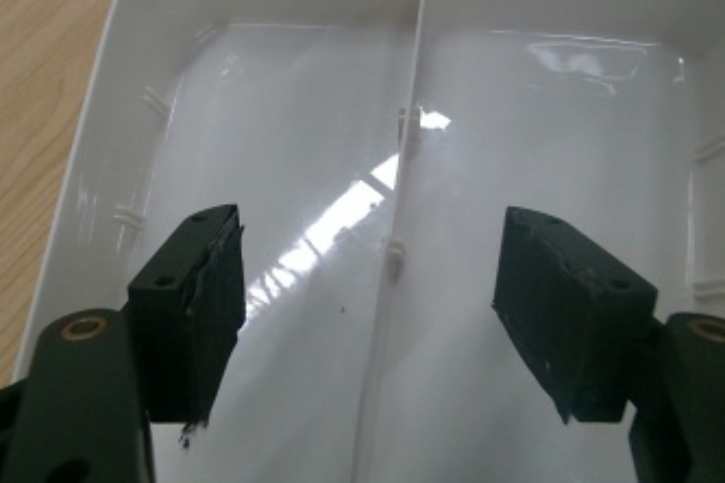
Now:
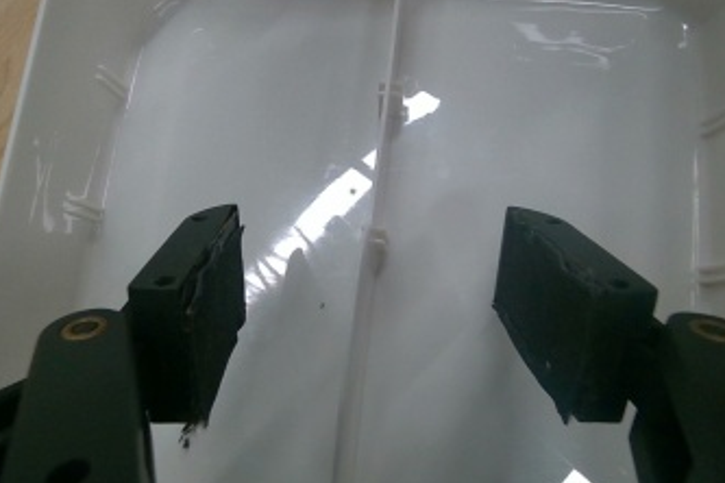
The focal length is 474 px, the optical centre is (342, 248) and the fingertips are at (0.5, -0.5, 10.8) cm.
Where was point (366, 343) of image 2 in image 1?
[382, 347]
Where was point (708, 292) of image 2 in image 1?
[702, 305]
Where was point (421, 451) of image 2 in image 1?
[430, 452]
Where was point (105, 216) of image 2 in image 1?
[146, 223]
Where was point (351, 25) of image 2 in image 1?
[374, 54]
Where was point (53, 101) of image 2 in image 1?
[107, 119]
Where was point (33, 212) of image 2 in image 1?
[85, 220]
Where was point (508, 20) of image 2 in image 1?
[518, 52]
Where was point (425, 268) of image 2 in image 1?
[439, 277]
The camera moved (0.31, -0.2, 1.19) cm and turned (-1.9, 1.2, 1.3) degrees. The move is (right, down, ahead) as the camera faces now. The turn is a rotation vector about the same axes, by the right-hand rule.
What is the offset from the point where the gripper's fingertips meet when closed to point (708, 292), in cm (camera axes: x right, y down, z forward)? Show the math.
Match in image 1: (702, 305)
Lens distortion: small
With the camera's turn undone = (702, 305) rotated by (1.9, -1.2, -1.3) degrees = (687, 280)
Disparity in x = 687 - 708 = -21 px
Pixels from centre = 687 - 342 = 345 px
Depth = (focal length * move right - pixels from centre * move ahead) / disparity = (474 * 0.31 - 345 * 1.19) / (-21) = (146.94 - 410.55) / (-21) = -263.61 / (-21) = 12.6 cm
Right of the camera ≈ 9.9 cm
Down from the camera ≈ 1.2 cm
From the fingertips = (right, down, depth) - fingertips = (9.9, 1.2, 12.6) - (0.5, -0.5, 10.8) = (9.4, 1.7, 1.8) cm
Would the fingertips close on that exact spot? no
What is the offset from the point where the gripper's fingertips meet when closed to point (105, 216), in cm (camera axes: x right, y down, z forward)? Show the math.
Match in image 1: (146, 223)
Lens distortion: small
With the camera's turn undone = (146, 223) rotated by (1.9, -1.2, -1.3) degrees = (133, 212)
Disparity in x = 133 - 105 = 28 px
Pixels from centre = 133 - 342 = -209 px
Depth = (focal length * move right - pixels from centre * move ahead) / disparity = (474 * 0.31 - (-209) * 1.19) / 28 = (146.94 - (-248.71)) / 28 = 395.65 / 28 = 14.1 cm
Right of the camera = (x - centre x) * depth / focal length = (105 - 342) * 14.1 / 474 = -7.0 cm
Down from the camera = (y - centre y) * depth / focal length = (216 - 248) * 14.1 / 474 = -1.0 cm
From the fingertips = (right, down, depth) - fingertips = (-7.0, -1.0, 14.1) - (0.5, -0.5, 10.8) = (-7.5, -0.5, 3.3) cm
Would the fingertips close on that exact spot? no
